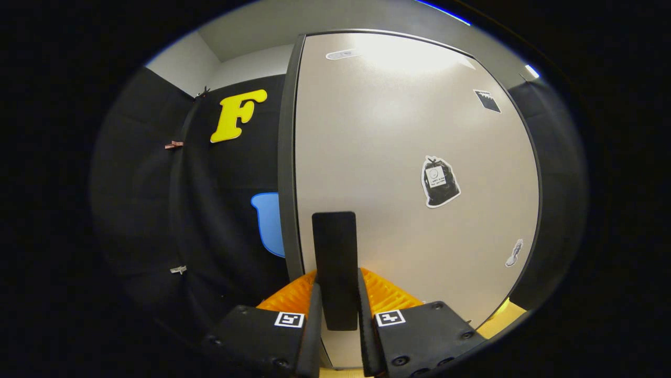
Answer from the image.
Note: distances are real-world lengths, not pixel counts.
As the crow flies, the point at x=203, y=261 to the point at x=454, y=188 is 882 mm.
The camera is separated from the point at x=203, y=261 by 515 mm.
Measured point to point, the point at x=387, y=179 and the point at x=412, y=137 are 56 mm apart.
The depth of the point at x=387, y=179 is 144 mm.
